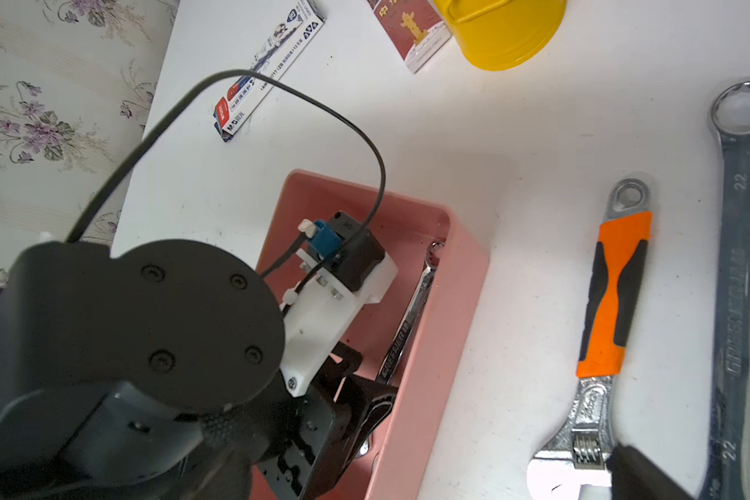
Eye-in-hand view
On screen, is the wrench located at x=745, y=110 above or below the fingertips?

Above.

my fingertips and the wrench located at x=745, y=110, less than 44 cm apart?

Yes.

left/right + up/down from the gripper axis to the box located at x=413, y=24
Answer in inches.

Left 0.2 in, then up 4.3 in.

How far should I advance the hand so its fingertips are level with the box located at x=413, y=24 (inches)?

13.7 in.

